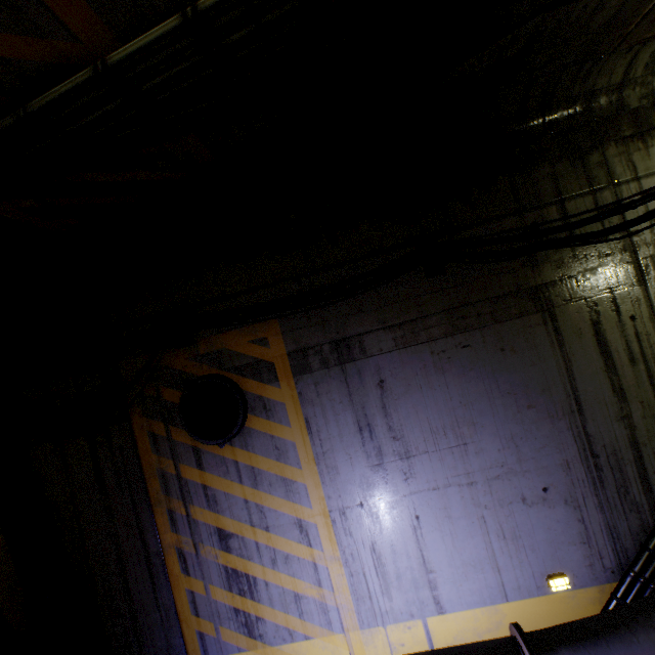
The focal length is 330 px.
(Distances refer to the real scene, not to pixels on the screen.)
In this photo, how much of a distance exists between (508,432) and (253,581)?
3388mm

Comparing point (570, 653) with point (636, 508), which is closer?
point (570, 653)

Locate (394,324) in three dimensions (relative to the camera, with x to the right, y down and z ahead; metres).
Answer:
(0.76, -0.03, 3.72)

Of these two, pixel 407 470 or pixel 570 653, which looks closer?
pixel 570 653

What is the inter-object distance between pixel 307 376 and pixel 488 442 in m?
2.13

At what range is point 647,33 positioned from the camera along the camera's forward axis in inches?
119

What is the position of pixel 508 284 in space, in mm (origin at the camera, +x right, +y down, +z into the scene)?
(1991, -479, 3609)

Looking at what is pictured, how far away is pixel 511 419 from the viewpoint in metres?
3.58

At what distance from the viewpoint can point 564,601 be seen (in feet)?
11.5

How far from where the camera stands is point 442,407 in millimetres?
3654

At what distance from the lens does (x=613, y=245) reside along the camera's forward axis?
3.51m

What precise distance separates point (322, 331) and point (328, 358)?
33cm

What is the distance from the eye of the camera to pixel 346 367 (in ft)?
12.4

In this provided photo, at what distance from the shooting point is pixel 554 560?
3514mm

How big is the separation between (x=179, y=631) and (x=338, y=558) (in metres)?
2.14

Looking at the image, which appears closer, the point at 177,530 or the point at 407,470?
the point at 407,470

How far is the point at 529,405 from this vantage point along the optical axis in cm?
356

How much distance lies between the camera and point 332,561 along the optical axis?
12.3ft

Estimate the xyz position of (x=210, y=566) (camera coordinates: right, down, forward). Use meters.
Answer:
(-1.39, 2.83, 3.88)

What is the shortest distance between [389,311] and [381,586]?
310 centimetres

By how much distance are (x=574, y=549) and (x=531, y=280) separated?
9.53ft
